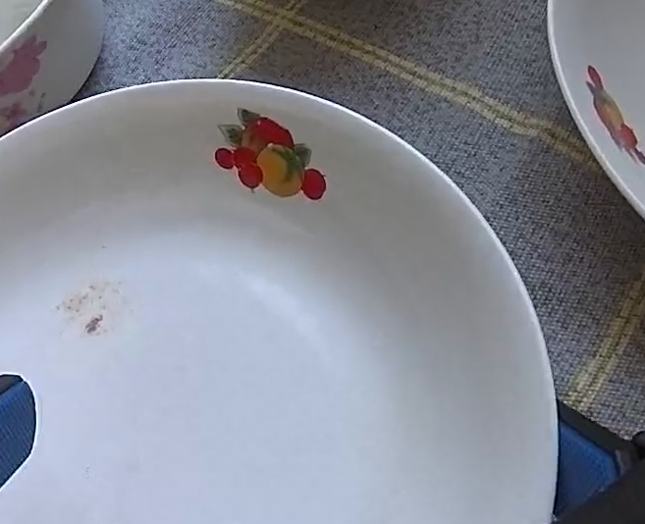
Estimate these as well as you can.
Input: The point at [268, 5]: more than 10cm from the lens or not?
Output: Yes
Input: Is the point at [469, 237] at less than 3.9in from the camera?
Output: No
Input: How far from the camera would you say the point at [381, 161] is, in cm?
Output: 15
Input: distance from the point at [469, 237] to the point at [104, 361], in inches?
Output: 3
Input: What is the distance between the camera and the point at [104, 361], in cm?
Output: 16
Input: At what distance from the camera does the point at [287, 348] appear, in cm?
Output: 16
